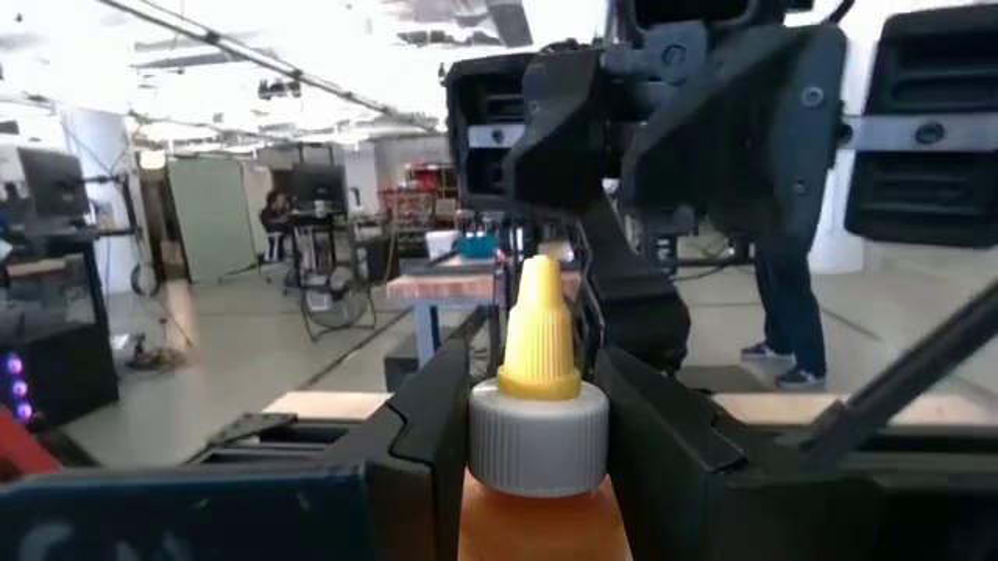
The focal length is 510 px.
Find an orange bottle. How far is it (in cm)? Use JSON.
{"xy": [538, 508], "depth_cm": 8.6}
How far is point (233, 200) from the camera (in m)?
4.96
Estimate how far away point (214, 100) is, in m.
4.76
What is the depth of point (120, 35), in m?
4.35
